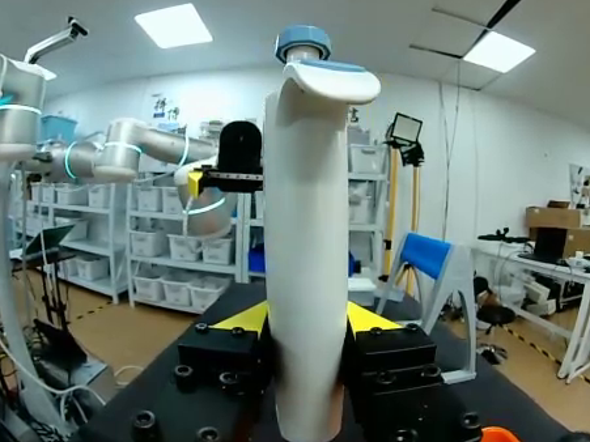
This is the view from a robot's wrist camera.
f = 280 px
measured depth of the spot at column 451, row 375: 39 centimetres
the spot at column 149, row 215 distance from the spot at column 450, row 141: 320 centimetres
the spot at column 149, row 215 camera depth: 231 centimetres
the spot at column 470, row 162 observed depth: 264 centimetres
